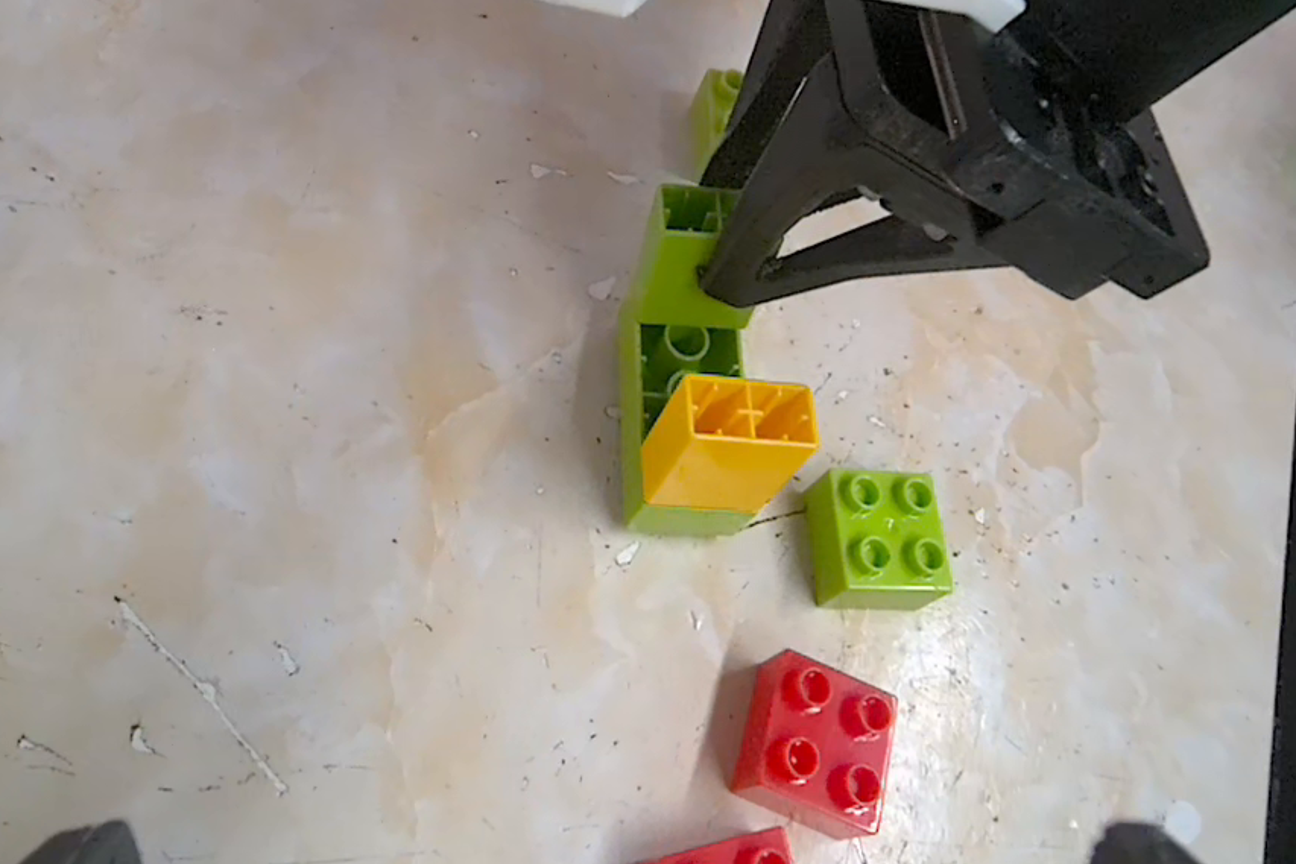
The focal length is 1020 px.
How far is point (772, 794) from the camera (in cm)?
24.1
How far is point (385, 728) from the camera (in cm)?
24.3
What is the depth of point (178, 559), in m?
0.249
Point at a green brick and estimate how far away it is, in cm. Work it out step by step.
Location: (871, 510)
Edge pixels: (810, 540), (945, 540)
Size in pixels = 945 - 810 = 135 px
Actual size ≈ 3.6 cm
Distance from the camera = focal length · actual size / size in pixels = 1020 · 3.6 / 135 = 27.2 cm
